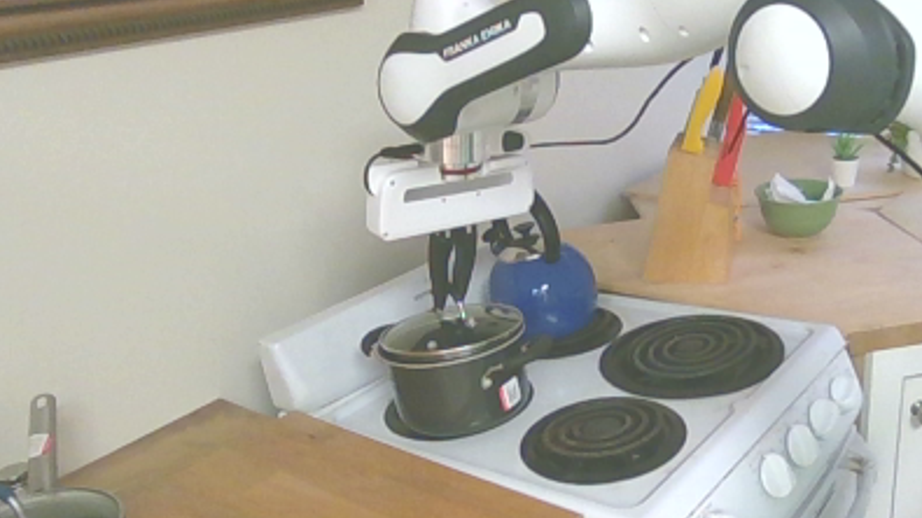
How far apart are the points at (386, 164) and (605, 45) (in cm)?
33.1
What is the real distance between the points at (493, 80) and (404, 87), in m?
0.097
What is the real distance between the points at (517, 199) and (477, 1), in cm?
23.6
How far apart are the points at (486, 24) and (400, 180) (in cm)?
25.4
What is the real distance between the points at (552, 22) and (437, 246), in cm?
37.4
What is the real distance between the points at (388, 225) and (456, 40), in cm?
25.6
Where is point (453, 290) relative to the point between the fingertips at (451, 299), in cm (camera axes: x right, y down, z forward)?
0.5, -1.0, -1.6
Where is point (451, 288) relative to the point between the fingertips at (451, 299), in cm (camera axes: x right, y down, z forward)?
0.3, -1.3, -2.0
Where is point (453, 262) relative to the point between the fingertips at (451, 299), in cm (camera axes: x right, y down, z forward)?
0.7, -4.2, -3.0
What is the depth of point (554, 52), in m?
0.737
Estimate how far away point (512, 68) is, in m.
0.762
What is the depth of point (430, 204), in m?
1.004
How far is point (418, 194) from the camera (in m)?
0.994
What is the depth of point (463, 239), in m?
1.056
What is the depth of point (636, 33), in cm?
72.1
